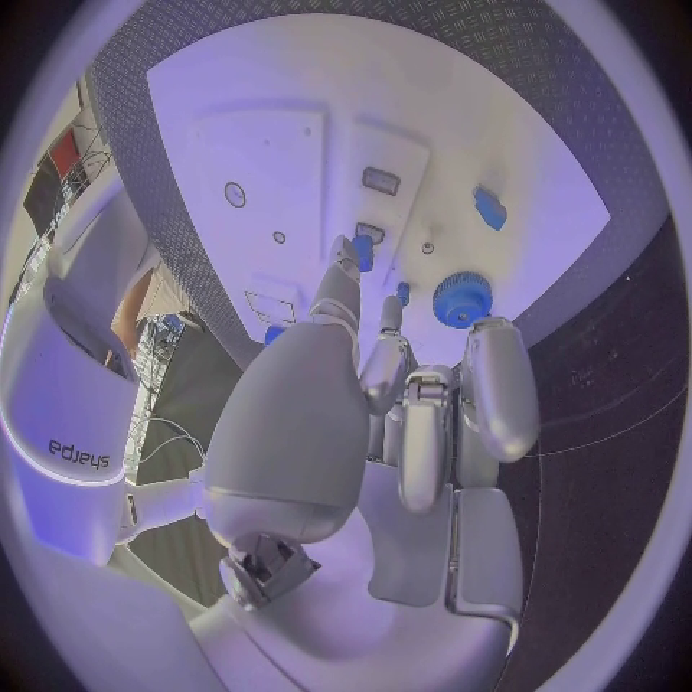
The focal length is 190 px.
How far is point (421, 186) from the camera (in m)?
0.110
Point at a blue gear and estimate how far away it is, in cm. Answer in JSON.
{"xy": [462, 299], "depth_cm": 15.9}
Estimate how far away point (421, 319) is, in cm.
21.8
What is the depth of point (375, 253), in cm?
15.8
